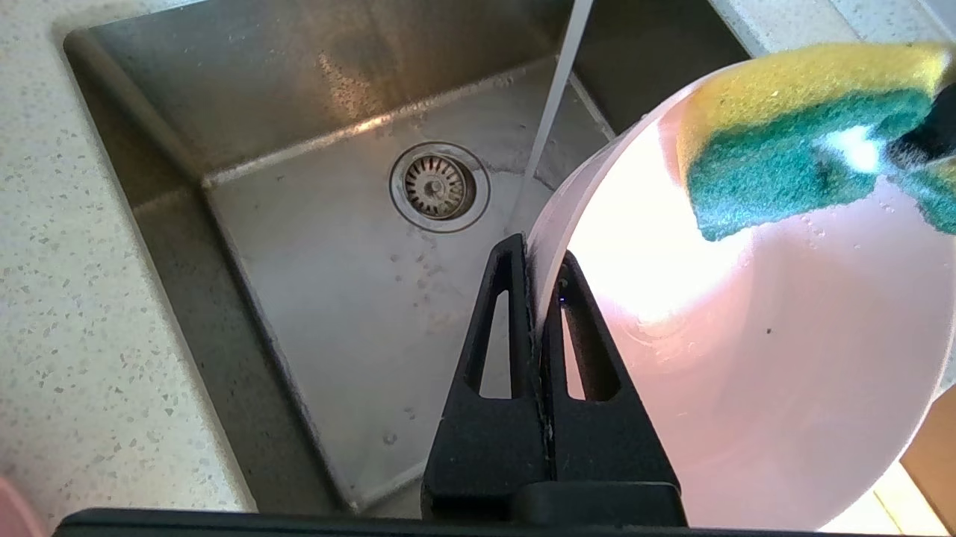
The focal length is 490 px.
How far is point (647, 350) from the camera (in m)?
0.171
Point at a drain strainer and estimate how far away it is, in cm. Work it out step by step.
Location: (439, 189)
Opposite edges: (390, 187), (488, 187)
Apparent size = 488 - 390 = 98 px
Physical size ≈ 11.4 cm
Depth = focal length × physical size / apparent size = 490 × 11.4 / 98 = 57.0 cm
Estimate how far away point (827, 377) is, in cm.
15.2
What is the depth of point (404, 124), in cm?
55.0
